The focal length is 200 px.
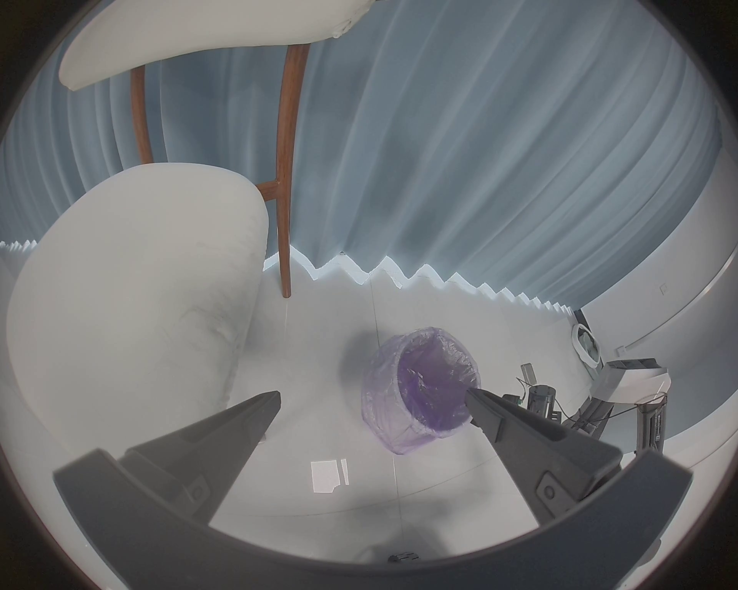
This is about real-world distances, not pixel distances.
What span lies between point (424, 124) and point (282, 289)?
59.0 centimetres

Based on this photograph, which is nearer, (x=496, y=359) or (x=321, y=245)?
(x=321, y=245)

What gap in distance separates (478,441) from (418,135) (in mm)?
951

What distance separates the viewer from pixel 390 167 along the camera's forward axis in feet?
1.516

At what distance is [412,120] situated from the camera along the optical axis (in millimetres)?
358

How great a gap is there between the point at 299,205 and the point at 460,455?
3.179ft

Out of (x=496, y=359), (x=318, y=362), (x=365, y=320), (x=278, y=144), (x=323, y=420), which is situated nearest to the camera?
(x=278, y=144)

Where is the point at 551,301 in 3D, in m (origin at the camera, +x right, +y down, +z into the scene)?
(1.434, 0.046, 1.230)

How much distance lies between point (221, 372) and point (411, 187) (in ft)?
1.704

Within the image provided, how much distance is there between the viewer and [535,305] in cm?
121.4

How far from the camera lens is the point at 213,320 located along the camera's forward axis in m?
0.119

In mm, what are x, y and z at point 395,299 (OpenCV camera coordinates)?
(101, 12, 787)

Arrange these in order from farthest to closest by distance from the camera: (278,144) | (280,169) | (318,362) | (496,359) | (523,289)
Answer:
(523,289) → (496,359) → (318,362) → (280,169) → (278,144)

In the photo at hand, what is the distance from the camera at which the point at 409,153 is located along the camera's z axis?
40.8cm

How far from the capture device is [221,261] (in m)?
0.142

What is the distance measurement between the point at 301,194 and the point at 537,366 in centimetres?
138.5

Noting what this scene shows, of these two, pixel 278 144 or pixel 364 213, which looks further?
pixel 364 213

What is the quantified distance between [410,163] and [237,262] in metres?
0.450

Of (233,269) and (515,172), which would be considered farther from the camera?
(515,172)

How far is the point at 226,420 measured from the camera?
53 millimetres

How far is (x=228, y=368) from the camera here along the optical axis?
0.118m

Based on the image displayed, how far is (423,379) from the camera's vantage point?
0.506m

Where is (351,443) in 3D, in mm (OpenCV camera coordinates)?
(-51, 399, 459)
